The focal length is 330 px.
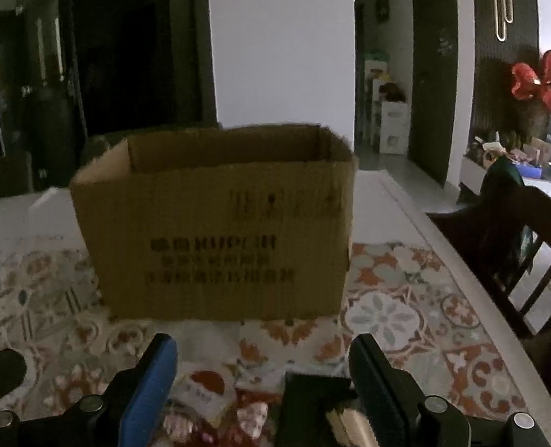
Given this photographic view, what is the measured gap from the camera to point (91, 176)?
264mm

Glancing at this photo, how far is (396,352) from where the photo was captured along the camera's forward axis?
0.258m

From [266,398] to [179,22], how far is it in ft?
5.109

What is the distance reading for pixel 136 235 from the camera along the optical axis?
0.251 meters

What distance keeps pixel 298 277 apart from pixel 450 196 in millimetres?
2623

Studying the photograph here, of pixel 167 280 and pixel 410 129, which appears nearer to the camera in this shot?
pixel 167 280

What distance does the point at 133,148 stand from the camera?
1.167 ft

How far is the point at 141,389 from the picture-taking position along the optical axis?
0.077 metres

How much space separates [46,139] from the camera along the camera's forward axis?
1488mm

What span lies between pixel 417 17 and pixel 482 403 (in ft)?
11.749

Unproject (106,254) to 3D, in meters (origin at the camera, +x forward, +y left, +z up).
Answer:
(0.260, 0.148, -0.026)

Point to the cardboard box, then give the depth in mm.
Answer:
(215, 224), 248 mm

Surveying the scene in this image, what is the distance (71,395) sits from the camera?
0.212 metres

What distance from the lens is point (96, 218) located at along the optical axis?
0.242 m

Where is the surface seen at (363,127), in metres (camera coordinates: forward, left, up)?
(3.632, -1.023, 1.132)

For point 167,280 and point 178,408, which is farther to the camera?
point 167,280

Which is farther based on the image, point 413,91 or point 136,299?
point 413,91

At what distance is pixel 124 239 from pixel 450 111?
2846 millimetres

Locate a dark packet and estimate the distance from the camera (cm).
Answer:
(311,431), 18.7 cm
